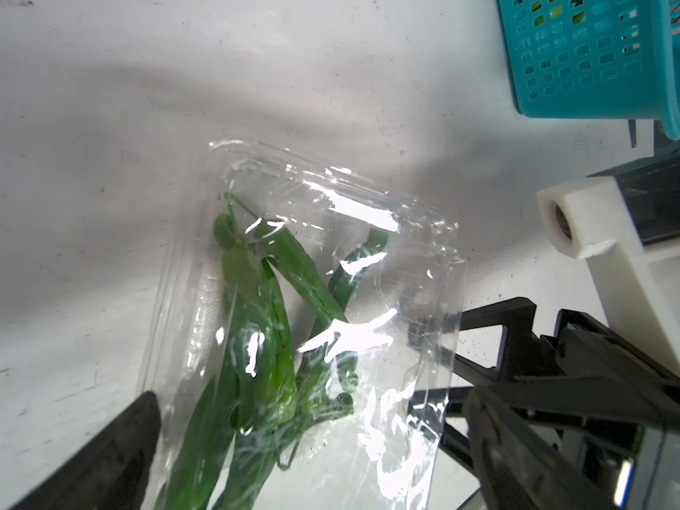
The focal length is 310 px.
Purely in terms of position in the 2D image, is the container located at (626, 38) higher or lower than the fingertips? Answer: higher
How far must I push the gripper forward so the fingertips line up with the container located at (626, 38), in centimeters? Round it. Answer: 17 centimeters
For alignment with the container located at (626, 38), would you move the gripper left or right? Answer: right
